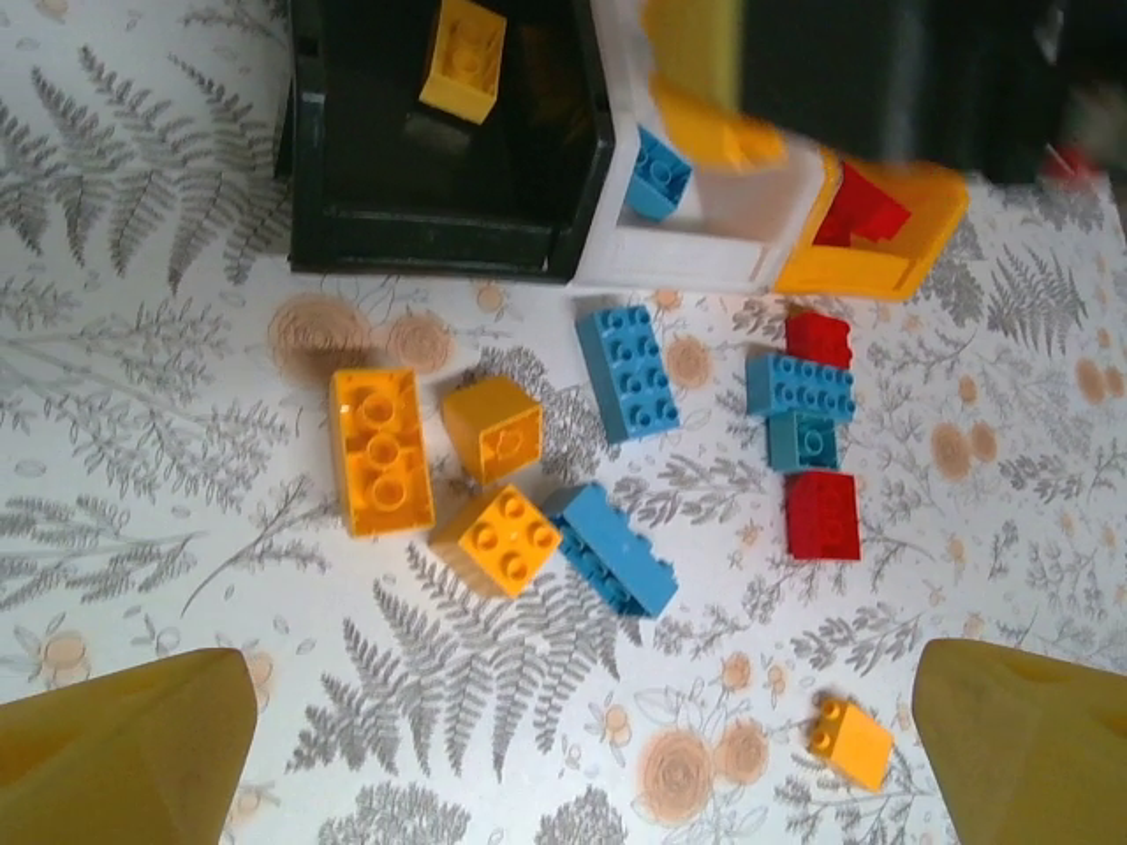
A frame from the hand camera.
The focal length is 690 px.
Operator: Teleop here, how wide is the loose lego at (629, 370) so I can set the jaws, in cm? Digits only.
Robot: 3.7
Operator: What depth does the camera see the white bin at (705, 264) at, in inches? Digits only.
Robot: 13.4
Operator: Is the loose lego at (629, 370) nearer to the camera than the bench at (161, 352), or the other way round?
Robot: bench
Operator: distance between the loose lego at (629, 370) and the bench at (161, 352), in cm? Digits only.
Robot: 19.6
